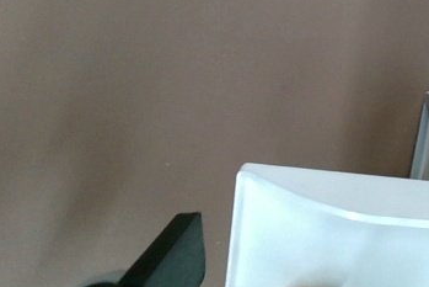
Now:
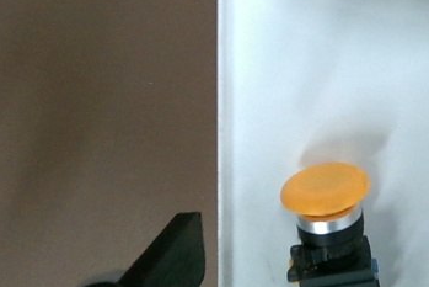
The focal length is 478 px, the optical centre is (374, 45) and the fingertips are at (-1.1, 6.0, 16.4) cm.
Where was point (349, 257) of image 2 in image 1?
out of view
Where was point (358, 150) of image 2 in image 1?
out of view
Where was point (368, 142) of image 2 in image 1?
out of view
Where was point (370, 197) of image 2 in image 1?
out of view
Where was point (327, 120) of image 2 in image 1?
[300, 275]
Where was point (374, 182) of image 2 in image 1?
out of view
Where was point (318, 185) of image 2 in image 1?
out of view
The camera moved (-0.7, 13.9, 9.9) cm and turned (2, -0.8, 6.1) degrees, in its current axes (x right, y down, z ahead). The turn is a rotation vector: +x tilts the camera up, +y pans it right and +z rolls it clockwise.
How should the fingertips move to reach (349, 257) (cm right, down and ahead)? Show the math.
Same point in image 1: out of view, so can't triangulate
Depth by eye: about 20.1 cm
Right of the camera = (x - centre x) * depth / focal length = (349 - 374) * 20.1 / 478 = -1.1 cm
Down from the camera = (y - centre y) * depth / focal length = (257 - 45) * 20.1 / 478 = 8.9 cm
Offset = (right, down, depth) - fingertips = (-1.1, 8.9, 20.1) - (-1.1, 6.0, 16.4) = (0.0, 2.9, 3.7) cm
Between the fingers? no
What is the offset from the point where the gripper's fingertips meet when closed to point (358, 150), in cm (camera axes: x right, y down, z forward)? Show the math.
Same point in image 1: out of view, so can't triangulate
Depth by eye: about 22.3 cm
Right of the camera = (x - centre x) * depth / focal length = (358 - 374) * 22.3 / 478 = -0.7 cm
Down from the camera = (y - centre y) * depth / focal length = (150 - 45) * 22.3 / 478 = 4.9 cm
Offset = (right, down, depth) - fingertips = (-0.7, 4.9, 22.3) - (-1.1, 6.0, 16.4) = (0.4, -1.1, 5.9) cm
Between the fingers? no
